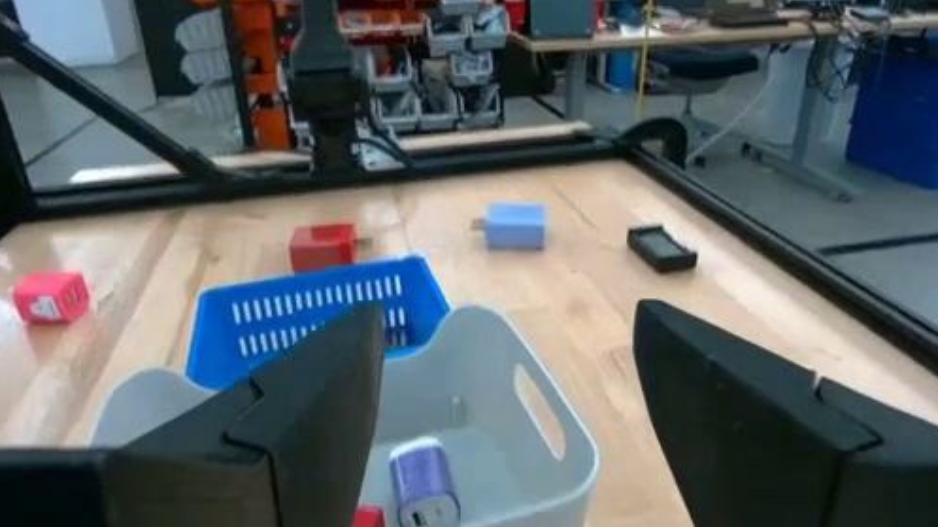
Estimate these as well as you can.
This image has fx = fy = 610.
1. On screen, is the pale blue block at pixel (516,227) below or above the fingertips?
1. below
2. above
2
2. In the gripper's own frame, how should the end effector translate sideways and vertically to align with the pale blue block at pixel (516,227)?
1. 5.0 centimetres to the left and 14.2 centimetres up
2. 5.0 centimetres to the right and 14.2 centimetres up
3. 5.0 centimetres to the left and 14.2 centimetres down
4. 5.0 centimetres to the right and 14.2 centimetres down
4
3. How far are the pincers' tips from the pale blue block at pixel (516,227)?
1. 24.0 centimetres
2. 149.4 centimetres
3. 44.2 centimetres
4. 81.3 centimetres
3
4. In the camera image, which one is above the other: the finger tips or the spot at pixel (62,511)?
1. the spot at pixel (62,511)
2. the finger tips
2
